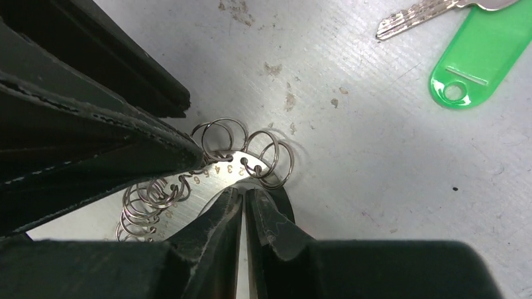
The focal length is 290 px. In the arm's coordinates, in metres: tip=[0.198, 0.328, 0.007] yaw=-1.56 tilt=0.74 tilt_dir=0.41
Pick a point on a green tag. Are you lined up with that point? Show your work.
Green tag: pixel (493, 36)
Spot straight below the gripper: (243, 193)
Offset right in the picture ≈ 0.098 m
Offset up in the picture ≈ 0.072 m
Picture right, in the arm's axes = (cos(yaw), sin(yaw)) = (cos(-1.56), sin(-1.56)) = (0.011, -1.000)
Picture up, in the arm's axes = (-sin(yaw), cos(yaw)) = (1.000, 0.011)
Move = offset right × picture right + offset up × picture up = 0.098 × (0.011, -1.000) + 0.072 × (1.000, 0.011) = (0.073, -0.097) m
New position = tip + move = (0.198, 0.328) + (0.073, -0.097) = (0.271, 0.231) m
Length of the move = √(0.073² + (-0.097)²) = 0.121 m
Lined up (within 0.02 m)? 0.121 ≥ 0.02, so no
